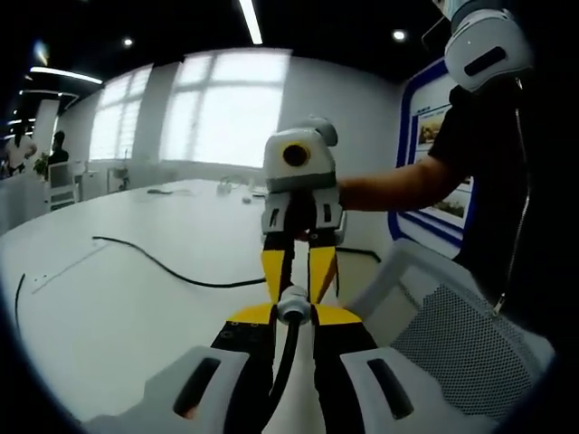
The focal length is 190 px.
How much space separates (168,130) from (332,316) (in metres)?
3.082

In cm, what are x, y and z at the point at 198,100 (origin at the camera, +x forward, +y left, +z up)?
(206.3, 131.5, 164.4)

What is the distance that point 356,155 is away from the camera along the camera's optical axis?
84.94 inches

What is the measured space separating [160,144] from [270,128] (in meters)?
1.711

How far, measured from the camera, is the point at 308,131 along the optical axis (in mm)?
179

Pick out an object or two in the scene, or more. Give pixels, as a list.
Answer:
- black cable (282, 371)

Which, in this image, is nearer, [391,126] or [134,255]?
[134,255]

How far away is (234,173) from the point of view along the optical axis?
2295mm

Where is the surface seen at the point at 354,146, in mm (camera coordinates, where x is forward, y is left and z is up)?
(2132, -747, 885)

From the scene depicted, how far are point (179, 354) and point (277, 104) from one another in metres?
2.494

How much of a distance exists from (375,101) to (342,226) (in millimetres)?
2550

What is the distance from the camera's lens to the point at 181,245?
441mm

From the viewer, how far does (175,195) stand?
967 millimetres

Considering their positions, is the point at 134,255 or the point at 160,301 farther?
the point at 134,255

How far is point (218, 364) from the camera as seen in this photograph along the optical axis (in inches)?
1.95

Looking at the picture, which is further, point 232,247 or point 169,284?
point 232,247

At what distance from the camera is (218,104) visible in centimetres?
208.4

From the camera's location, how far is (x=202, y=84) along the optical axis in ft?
6.553
